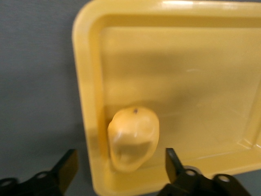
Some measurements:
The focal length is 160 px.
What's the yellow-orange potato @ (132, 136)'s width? My estimate is 2.6 inches.
